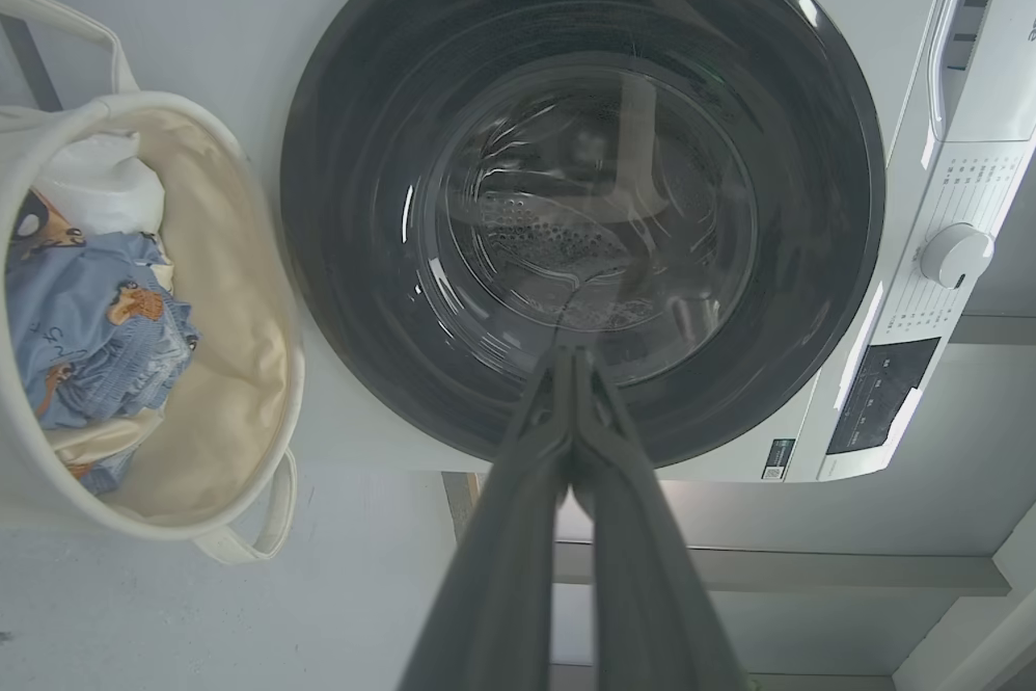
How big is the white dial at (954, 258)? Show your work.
True span: about 5.5 cm
Opposite edges: (940, 284), (972, 226)
Span in the image = sqrt((972 - 940)^2 + (284 - 226)^2) = 66 px
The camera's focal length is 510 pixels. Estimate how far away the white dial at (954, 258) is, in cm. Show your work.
Distance = focal length * true span / span in the image = 510 * 5.5 / 66 = 42.5 cm
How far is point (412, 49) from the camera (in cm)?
35.0
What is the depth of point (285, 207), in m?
0.408
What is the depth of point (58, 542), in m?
0.444
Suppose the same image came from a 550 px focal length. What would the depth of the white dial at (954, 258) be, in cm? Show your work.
Distance = focal length * true span / span in the image = 550 * 5.5 / 66 = 45.8 cm
